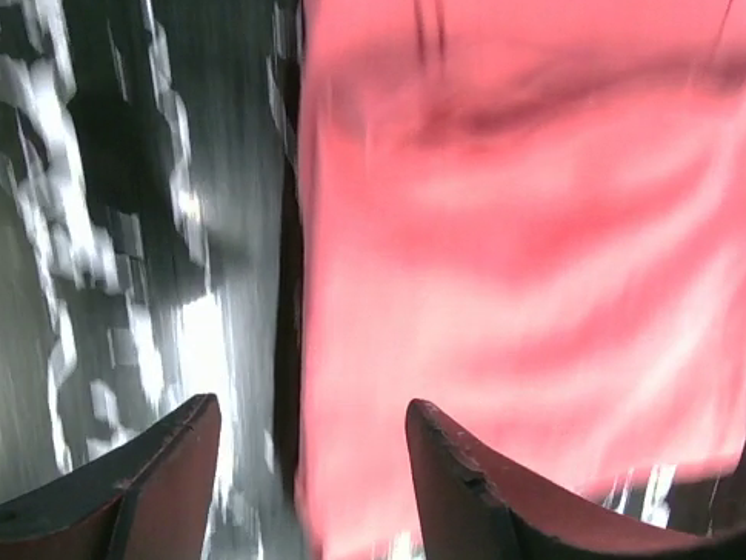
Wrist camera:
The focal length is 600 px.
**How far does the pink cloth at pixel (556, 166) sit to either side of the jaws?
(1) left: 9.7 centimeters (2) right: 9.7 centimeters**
2

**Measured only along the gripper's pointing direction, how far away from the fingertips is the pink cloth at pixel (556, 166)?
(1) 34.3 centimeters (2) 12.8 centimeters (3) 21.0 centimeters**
2

